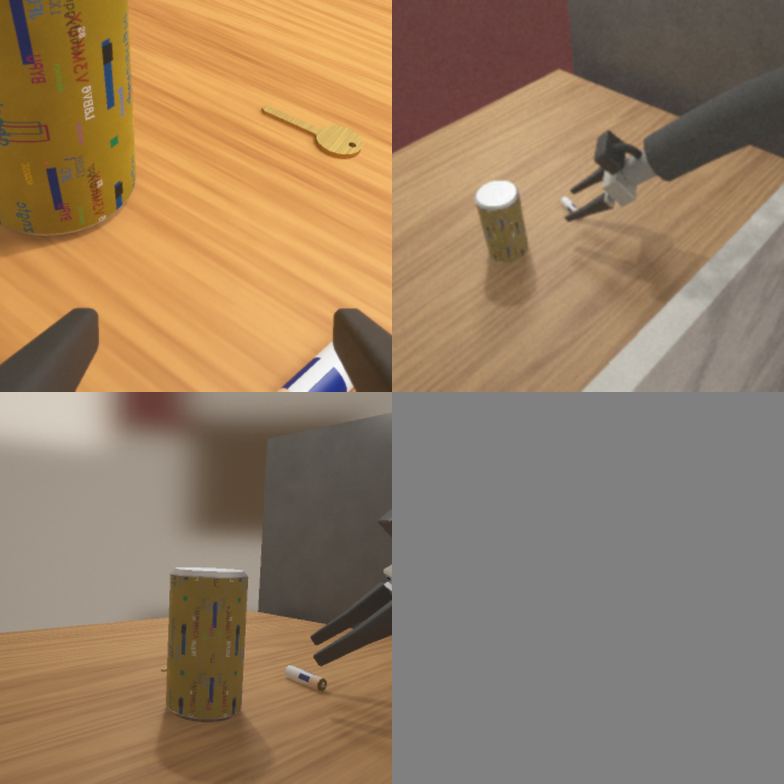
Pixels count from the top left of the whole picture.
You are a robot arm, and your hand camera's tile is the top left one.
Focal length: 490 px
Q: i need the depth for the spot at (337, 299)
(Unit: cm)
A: 18.2
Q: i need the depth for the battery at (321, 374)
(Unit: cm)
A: 14.6
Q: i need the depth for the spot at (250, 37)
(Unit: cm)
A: 32.8
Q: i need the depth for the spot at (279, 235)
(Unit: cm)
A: 20.4
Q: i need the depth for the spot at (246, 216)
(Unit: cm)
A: 21.0
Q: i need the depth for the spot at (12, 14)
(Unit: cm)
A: 13.1
